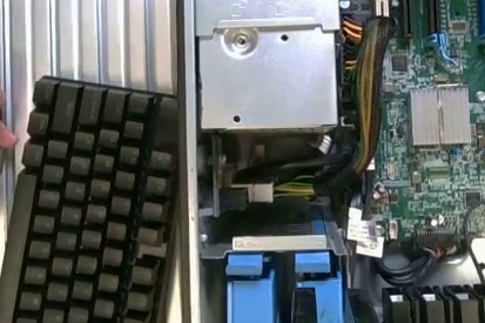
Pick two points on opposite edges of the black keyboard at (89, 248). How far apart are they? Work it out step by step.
Actual size: about 12.2 cm
Opposite edges: (8, 235), (165, 262)
Size in the image = sqrt((165 - 8)^2 + (262 - 235)^2) = 159 px
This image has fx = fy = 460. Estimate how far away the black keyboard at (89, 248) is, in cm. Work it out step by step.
Depth = focal length * actual size / size in the image = 460 * 12.2 / 159 = 35.3 cm
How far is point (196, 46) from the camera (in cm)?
21.6
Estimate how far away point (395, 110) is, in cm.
36.1
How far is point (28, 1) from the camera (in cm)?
39.7
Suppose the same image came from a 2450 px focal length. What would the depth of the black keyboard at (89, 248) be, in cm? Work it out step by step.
Depth = focal length * actual size / size in the image = 2450 * 12.2 / 159 = 188.0 cm
